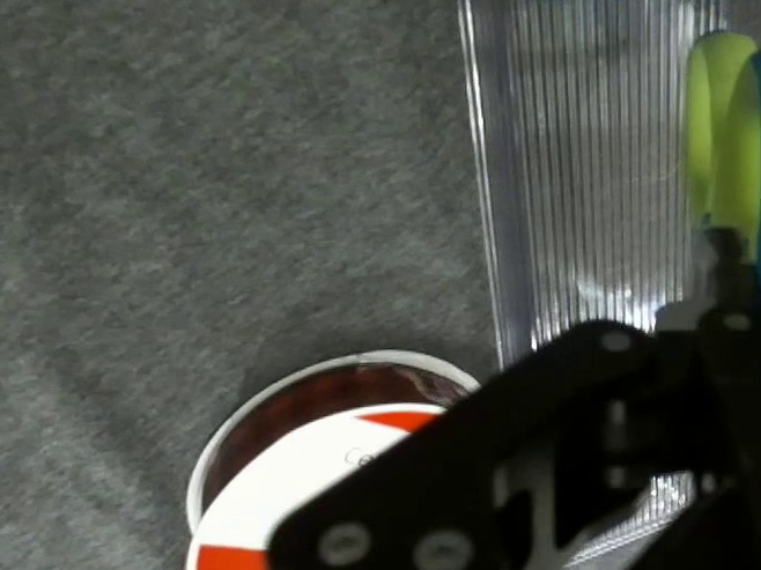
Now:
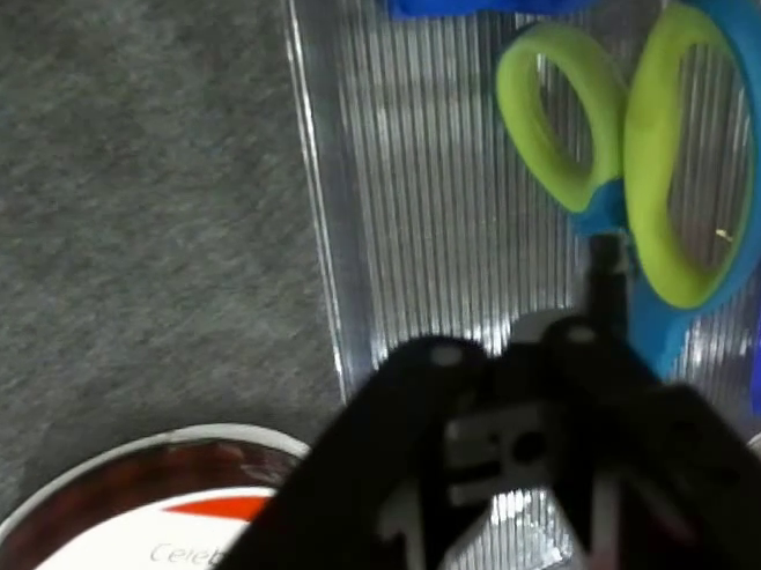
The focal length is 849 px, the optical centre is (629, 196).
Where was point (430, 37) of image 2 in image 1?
[584, 4]
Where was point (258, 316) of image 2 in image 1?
[434, 254]
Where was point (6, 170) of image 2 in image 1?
[241, 114]
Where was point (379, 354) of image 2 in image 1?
[534, 303]
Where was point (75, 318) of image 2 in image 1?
[288, 246]
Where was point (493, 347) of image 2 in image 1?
[636, 298]
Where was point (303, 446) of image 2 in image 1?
[466, 379]
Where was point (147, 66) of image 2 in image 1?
[353, 26]
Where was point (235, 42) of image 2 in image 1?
[424, 5]
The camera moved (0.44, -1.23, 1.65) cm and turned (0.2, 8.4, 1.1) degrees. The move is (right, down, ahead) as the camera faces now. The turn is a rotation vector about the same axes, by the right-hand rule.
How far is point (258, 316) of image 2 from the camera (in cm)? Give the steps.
Match in image 1: (434, 254)
Lens distortion: small
Without the rotation = (434, 254) rotated by (-0.2, -8.4, -1.1) degrees = (299, 265)
Shift in y = 265 - 316 = -51 px
Pixels from centre = 265 - 196 = 69 px
Depth = (focal length * move down - pixels from centre * move ahead) / shift = (849 * (-1.23) - 69 * 1.65) / (-51) = (-1044.27 - 113.85) / (-51) = -1158.12 / (-51) = 22.7 cm
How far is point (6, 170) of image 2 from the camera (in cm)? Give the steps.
Match in image 1: (241, 114)
Lens distortion: small
Without the rotation = (241, 114) rotated by (-0.2, -8.4, -1.1) degrees = (77, 120)
Shift in x = 77 - 6 = 71 px
Pixels from centre = 77 - 629 = -552 px
Depth = (focal length * move right - pixels from centre * move ahead) / shift = (849 * 0.44 - (-552) * 1.65) / 71 = (373.56 - (-910.8)) / 71 = 1284.36 / 71 = 18.1 cm
